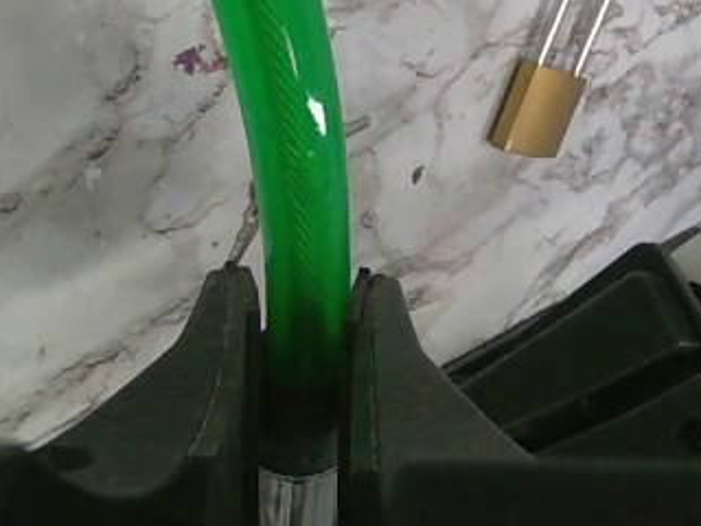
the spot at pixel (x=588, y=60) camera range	46 cm
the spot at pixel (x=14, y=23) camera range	22 cm
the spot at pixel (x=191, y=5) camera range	26 cm
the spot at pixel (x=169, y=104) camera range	27 cm
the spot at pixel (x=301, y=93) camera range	10 cm
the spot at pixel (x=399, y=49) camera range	34 cm
